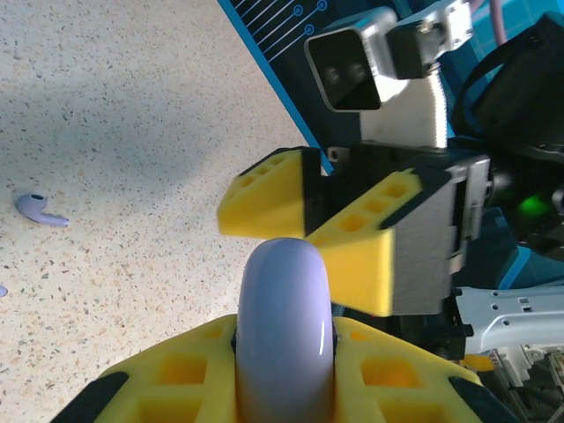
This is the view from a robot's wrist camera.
Give the pixel coordinates of the closed lavender charging case.
=> (x=284, y=326)
Taking depth into account, what's the distance between the earbud at pixel (x=40, y=209) and the spot at (x=244, y=314)?
=> 21.4 cm
